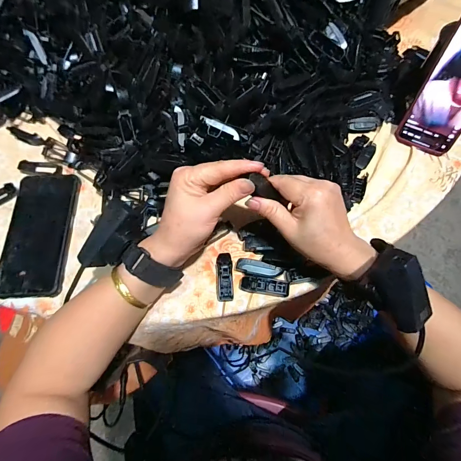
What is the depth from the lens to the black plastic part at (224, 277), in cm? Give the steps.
Opposite edges: (223, 253), (225, 301)
True size across the view: about 5.9 cm
Size in pixels = sqrt((225 - 223)^2 + (301 - 253)^2) = 48 px
Focal length: about 290 px
Depth = focal length * true size / size in pixels = 290 * 5.9 / 48 = 35.6 cm
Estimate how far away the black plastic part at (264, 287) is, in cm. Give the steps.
Opposite edges: (240, 282), (289, 290)
True size across the view: about 5.8 cm
Size in pixels = sqrt((289 - 240)^2 + (290 - 282)^2) = 50 px
Depth = focal length * true size / size in pixels = 290 * 5.8 / 50 = 33.6 cm
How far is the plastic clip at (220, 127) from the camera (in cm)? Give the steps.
Opposite edges: (200, 116), (239, 140)
True size across the view: about 5.6 cm
Size in pixels = sqrt((239 - 200)^2 + (140 - 116)^2) = 46 px
Depth = focal length * true size / size in pixels = 290 * 5.6 / 46 = 35.3 cm
